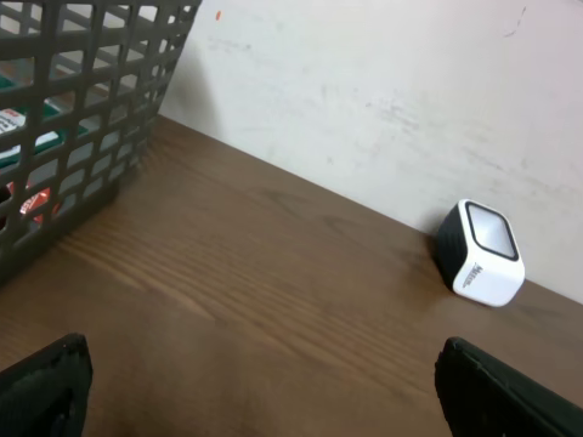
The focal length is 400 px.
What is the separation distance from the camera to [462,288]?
20.14 inches

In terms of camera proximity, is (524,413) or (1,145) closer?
(524,413)

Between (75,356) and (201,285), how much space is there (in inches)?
10.26

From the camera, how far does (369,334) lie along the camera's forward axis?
1.259 feet

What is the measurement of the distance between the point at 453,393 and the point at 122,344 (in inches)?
9.32

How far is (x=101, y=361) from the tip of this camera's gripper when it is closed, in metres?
0.202

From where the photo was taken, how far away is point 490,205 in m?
0.613

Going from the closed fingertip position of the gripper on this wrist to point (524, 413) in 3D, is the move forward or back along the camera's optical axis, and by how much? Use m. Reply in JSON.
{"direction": "back", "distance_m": 0.028}

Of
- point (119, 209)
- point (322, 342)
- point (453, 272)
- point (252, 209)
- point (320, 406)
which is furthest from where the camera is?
point (453, 272)

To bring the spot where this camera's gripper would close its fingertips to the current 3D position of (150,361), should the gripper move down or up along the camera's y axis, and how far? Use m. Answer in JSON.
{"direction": "down", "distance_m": 0.064}

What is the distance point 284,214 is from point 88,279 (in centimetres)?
26.5

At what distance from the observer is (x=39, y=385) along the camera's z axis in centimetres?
7.1

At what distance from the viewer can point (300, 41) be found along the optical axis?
1.770 feet

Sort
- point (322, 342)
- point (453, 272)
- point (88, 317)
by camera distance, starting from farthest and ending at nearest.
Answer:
point (453, 272)
point (322, 342)
point (88, 317)

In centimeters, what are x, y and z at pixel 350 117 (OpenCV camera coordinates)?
(8.4, -14.7, 57.7)

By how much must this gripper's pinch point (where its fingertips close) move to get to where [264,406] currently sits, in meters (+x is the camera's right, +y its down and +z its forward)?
(-0.012, 0.097, 0.179)

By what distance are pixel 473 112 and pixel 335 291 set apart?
0.331m

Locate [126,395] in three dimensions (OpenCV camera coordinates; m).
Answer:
(-0.103, 0.110, 0.238)

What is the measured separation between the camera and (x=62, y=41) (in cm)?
17.4

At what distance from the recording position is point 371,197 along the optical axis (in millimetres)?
630

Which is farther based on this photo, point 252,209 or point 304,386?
point 252,209

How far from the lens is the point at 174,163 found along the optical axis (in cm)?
49.9

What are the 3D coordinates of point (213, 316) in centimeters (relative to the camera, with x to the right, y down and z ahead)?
(-6.5, 8.0, 32.1)

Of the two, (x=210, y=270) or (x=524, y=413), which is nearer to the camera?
(x=524, y=413)

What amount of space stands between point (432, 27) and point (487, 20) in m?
0.065

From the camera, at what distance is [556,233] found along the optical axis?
0.622 metres

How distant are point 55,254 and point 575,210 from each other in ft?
2.216
